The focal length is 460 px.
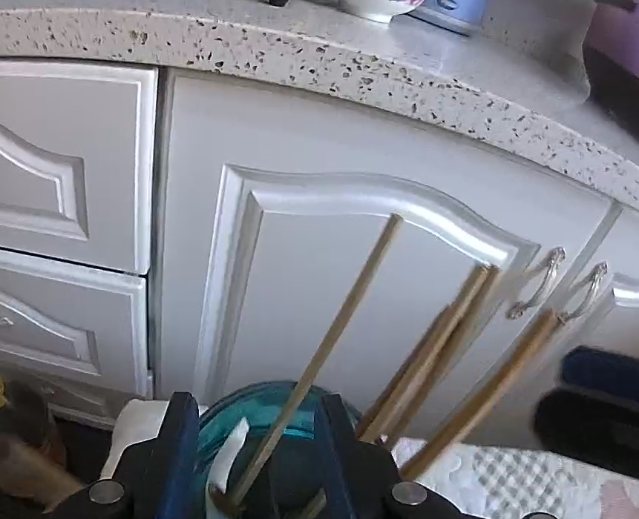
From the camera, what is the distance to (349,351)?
546 mm

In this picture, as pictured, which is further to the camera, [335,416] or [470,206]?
[470,206]

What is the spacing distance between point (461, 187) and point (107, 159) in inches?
12.14

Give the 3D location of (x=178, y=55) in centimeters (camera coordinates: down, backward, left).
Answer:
(-15.1, -29.9, 9.7)

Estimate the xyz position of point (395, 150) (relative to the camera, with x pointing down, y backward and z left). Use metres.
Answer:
(-0.091, -0.373, -0.064)

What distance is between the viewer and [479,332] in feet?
1.728

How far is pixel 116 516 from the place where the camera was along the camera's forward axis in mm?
65

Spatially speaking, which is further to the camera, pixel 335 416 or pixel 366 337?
pixel 366 337

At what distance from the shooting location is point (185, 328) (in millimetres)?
525

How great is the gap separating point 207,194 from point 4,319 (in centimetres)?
31.4

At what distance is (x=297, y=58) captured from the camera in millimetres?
305

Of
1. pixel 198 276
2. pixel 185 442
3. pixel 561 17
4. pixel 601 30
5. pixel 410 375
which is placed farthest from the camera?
pixel 561 17

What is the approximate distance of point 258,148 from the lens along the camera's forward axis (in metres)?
0.375

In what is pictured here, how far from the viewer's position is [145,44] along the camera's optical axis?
0.954ft

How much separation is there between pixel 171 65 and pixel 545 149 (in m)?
0.303

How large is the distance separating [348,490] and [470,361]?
525mm

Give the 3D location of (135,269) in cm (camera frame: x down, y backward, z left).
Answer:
(0.8, -43.2, 18.3)

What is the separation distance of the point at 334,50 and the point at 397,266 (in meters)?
0.229

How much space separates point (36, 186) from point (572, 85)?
0.744 m

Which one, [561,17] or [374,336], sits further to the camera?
[561,17]

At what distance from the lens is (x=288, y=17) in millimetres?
340

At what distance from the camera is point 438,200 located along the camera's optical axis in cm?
40.8

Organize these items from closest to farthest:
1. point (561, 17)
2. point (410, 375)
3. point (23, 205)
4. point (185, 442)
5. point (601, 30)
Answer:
1. point (185, 442)
2. point (410, 375)
3. point (23, 205)
4. point (601, 30)
5. point (561, 17)
